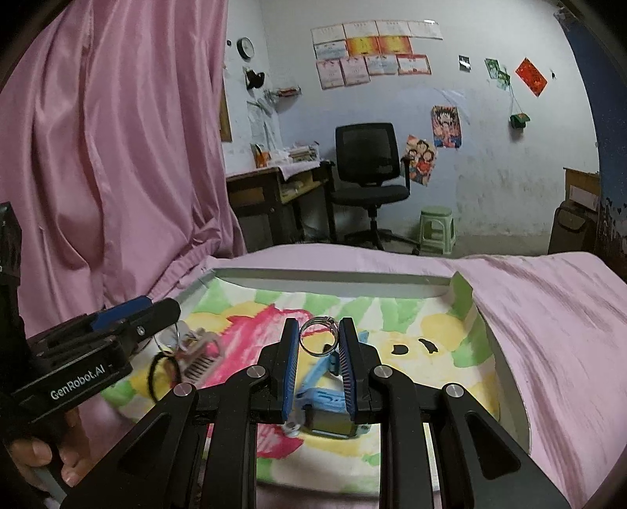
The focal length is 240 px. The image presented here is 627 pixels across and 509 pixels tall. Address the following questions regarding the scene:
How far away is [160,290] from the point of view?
0.614 meters

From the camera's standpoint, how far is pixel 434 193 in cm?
175.3

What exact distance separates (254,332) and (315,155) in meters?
1.656

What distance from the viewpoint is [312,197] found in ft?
6.524

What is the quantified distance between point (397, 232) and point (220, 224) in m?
1.522

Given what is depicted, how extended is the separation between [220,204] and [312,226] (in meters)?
1.280

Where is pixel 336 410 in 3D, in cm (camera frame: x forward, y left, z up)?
(12.8, -1.3, -8.9)

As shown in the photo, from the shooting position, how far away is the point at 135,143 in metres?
0.533

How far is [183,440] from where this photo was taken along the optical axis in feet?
0.143

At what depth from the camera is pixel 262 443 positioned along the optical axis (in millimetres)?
134

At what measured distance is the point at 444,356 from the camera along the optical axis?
197mm

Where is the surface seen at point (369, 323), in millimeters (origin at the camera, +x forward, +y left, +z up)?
(258, -60, -66)

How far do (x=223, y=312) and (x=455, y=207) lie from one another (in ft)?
6.637

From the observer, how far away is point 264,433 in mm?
144

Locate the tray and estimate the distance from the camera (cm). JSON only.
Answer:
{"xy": [329, 277], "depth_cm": 31.4}

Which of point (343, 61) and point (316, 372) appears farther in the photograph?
point (343, 61)

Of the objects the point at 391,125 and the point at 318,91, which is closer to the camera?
the point at 391,125

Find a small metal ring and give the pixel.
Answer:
[318,336]
